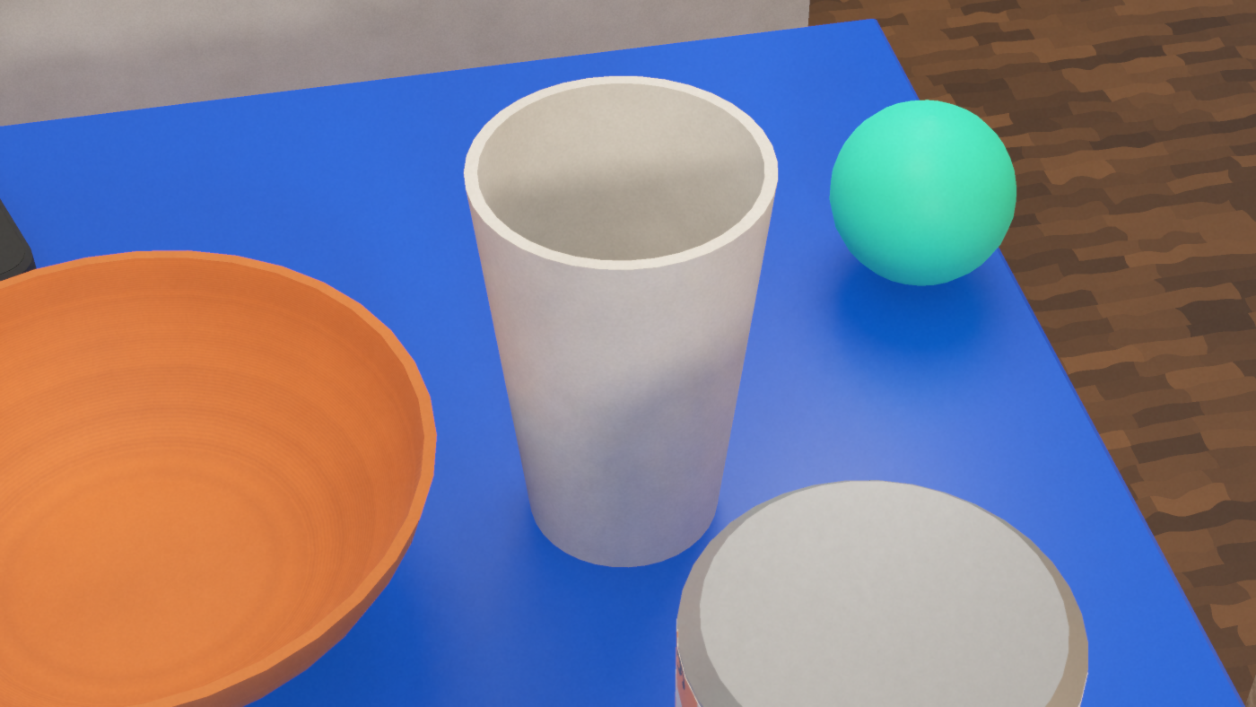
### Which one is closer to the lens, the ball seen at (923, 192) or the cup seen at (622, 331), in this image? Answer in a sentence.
The cup is nearer the lens.

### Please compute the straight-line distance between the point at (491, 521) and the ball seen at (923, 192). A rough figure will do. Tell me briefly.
About 0.15m apart.

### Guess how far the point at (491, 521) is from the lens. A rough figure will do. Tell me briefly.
Maybe 0.52m.

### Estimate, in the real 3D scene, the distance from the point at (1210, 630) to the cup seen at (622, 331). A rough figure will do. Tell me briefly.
Close to 1.09m.

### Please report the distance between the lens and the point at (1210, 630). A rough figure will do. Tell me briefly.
About 1.42m.

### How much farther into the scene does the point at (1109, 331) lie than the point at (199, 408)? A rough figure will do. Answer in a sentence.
That's about 1.12m.

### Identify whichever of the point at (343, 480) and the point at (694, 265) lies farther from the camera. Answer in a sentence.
The point at (343, 480) is further away.

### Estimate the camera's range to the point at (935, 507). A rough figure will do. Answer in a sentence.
I'd estimate 0.37m.

